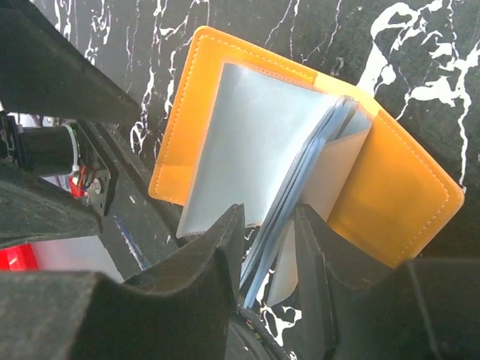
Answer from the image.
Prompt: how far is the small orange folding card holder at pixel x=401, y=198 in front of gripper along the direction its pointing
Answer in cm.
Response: 1.0 cm.

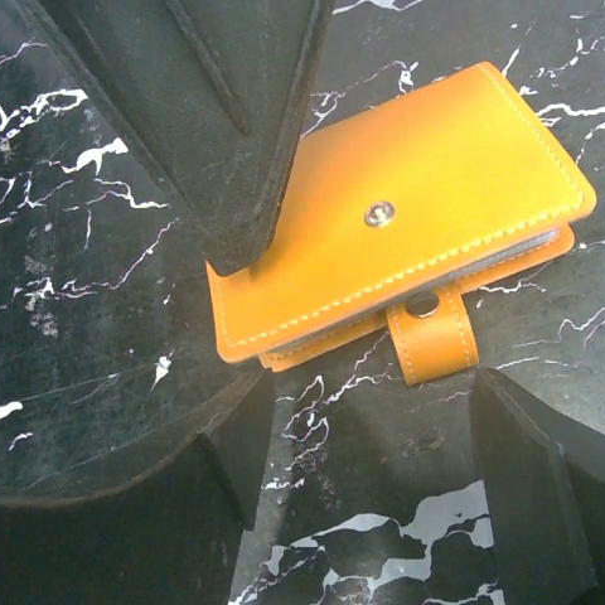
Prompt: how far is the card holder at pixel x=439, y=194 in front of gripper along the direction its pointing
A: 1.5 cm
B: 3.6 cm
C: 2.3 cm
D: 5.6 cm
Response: B

